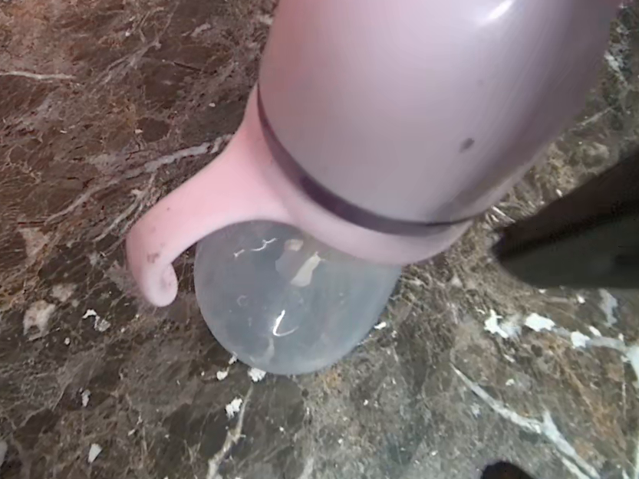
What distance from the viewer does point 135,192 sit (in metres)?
0.251

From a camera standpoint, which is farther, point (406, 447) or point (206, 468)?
point (406, 447)

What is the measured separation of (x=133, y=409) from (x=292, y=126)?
15.0cm

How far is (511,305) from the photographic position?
28.9 centimetres

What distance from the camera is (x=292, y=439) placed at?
0.227 m

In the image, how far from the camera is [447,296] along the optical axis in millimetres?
280

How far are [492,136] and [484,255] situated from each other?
20.1cm

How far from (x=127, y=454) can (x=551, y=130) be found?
0.184 meters

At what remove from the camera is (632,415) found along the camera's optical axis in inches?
11.09

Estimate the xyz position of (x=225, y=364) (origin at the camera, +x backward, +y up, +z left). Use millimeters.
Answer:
(-231, -51, 43)

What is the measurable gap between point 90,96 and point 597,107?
32.3cm

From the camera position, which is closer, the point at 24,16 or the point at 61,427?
the point at 61,427

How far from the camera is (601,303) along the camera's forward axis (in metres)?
0.306

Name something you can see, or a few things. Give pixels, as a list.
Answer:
- collar ring (257, 195)
- pink dome cap (435, 67)

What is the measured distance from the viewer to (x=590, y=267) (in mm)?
99

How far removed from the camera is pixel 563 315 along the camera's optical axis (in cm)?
29.6

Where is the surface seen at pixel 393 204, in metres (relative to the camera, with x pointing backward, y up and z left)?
(-0.116, 0.008, -0.015)

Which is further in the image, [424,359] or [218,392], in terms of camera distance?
[424,359]
